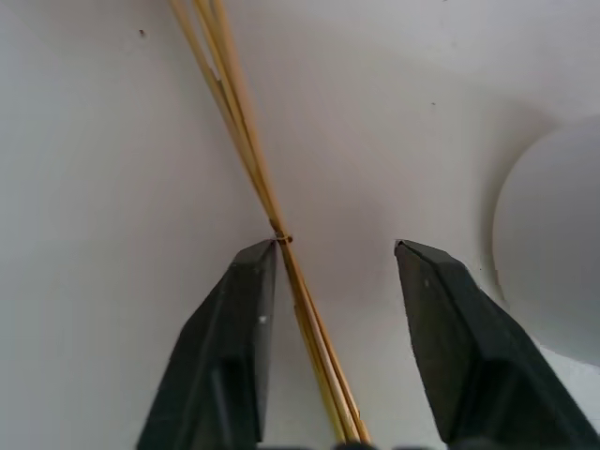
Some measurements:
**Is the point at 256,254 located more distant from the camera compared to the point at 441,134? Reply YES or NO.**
NO

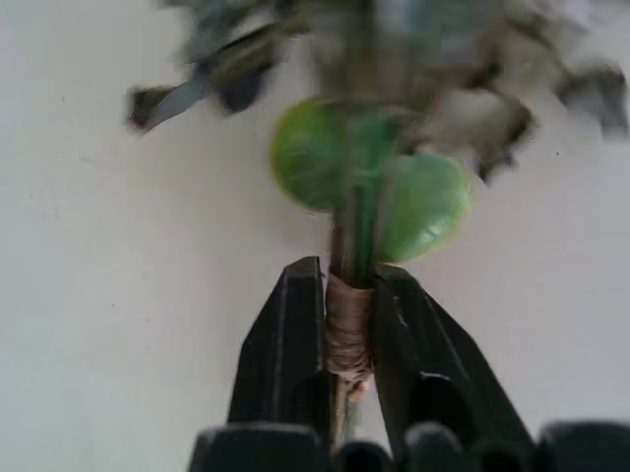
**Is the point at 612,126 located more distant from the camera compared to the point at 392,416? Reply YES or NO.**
YES

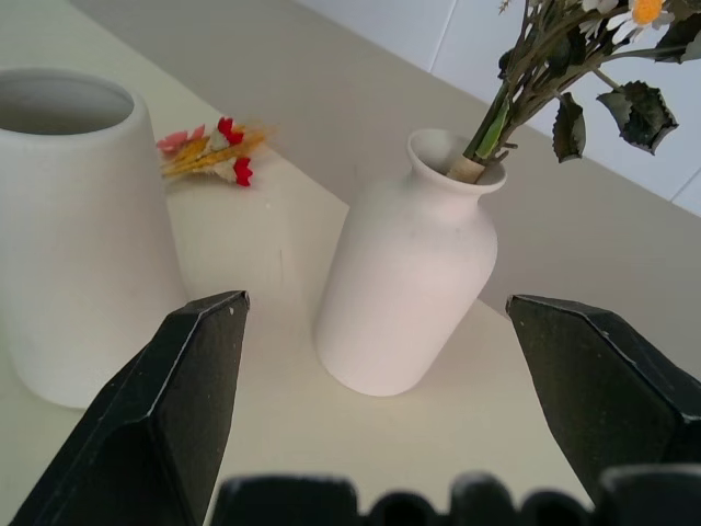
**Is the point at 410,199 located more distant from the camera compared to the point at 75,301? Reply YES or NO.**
YES

